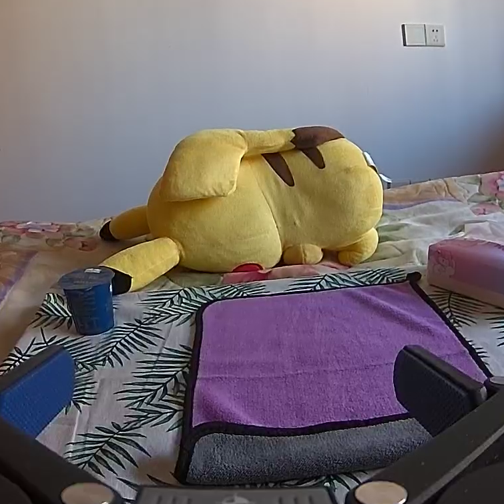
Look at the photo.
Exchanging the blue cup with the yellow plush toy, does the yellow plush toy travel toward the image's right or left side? left
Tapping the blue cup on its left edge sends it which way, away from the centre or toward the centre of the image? toward the centre
